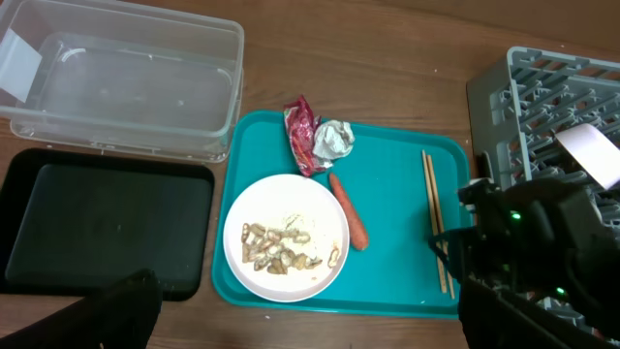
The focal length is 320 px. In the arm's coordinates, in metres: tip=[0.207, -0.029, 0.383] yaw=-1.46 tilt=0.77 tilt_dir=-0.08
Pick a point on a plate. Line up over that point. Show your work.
Plate: at (285, 200)
Going straight down, the gripper lands at: (261, 275)
Error right in the picture ~ 0.031 m
Error up in the picture ~ 0.113 m
Picture right, in the arm's axes = (cos(yaw), sin(yaw)) = (cos(-1.46), sin(-1.46)) = (0.111, -0.994)
Picture up, in the arm's axes = (-sin(yaw), cos(yaw)) = (0.994, 0.111)
Move = error right * picture right + error up * picture up = 0.031 * (0.111, -0.994) + 0.113 * (0.994, 0.111) = (0.116, -0.018) m
New position = tip + move = (0.207, -0.029) + (0.116, -0.018) = (0.323, -0.047) m
Length of the move = sqrt(0.116**2 + (-0.018)**2) = 0.117 m
Lined up before the move (within 0.02 m)? 0.117 >= 0.02, so no
